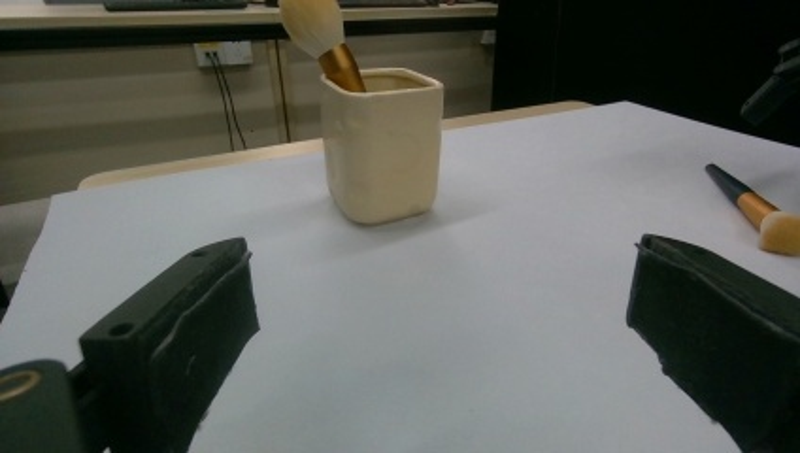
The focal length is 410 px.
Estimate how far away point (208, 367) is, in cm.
7.3
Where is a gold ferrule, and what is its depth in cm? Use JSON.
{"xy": [336, 61], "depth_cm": 31.1}
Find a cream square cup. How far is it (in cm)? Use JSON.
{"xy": [382, 123], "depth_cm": 29.3}
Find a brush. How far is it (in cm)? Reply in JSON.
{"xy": [312, 19], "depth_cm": 29.0}
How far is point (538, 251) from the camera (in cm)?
31.4
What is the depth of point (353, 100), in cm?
28.1
